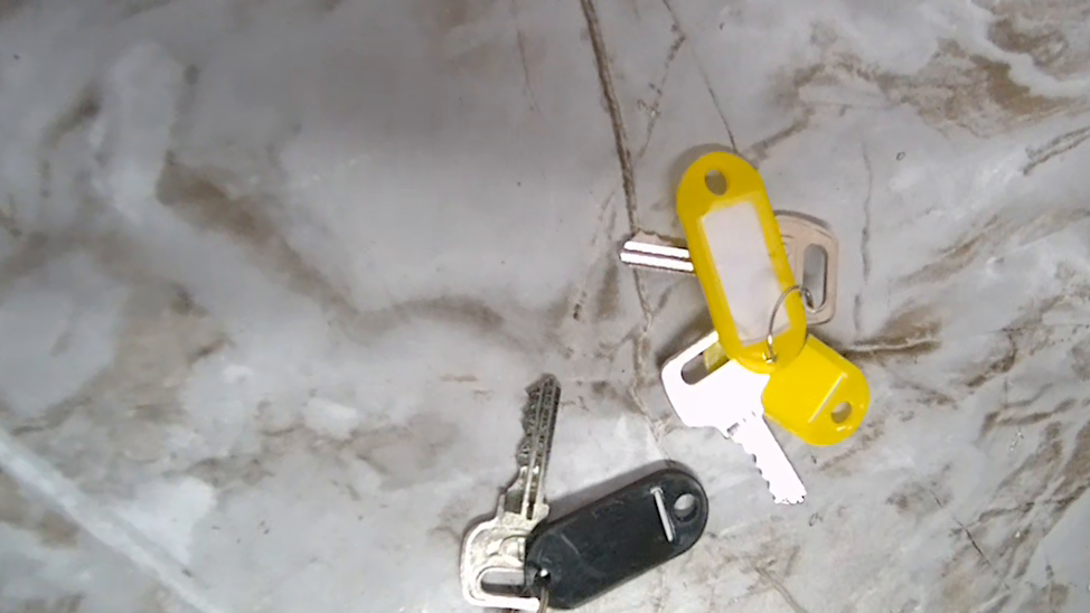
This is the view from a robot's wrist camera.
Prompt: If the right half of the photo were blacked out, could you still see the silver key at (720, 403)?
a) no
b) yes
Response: a

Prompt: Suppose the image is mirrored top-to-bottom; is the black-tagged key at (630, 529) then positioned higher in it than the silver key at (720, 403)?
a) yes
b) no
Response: a

